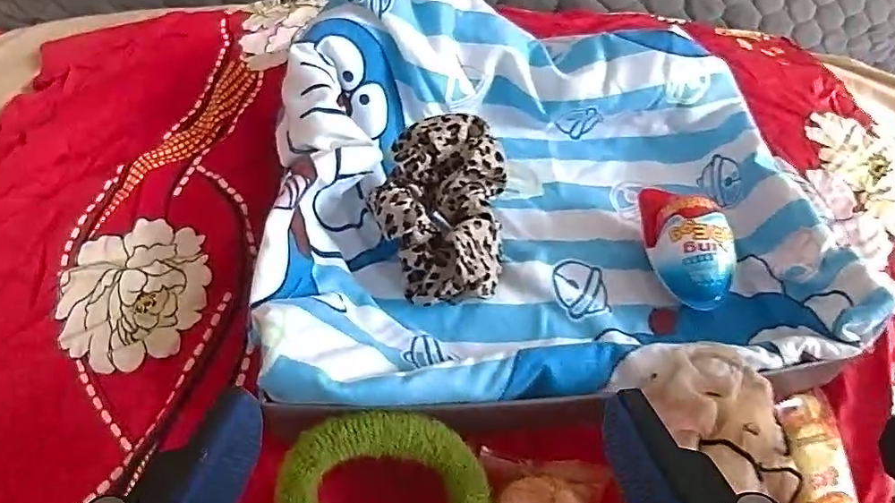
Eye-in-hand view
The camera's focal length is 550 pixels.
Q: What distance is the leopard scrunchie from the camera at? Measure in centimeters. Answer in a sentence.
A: By my estimate, the leopard scrunchie is 28.6 centimeters from the camera.
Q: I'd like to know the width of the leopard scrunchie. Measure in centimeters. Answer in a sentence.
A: The leopard scrunchie measures 6.1 centimeters across.
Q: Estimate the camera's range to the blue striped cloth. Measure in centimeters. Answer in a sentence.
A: The depth at the blue striped cloth is 34.8 centimeters.
